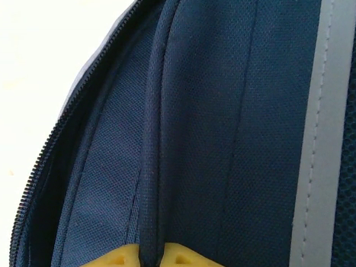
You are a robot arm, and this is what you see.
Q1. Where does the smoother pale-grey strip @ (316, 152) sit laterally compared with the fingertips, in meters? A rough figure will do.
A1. That's 0.05 m right.

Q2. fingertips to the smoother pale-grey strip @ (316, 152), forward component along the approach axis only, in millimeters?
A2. 16 mm in the pointing direction.

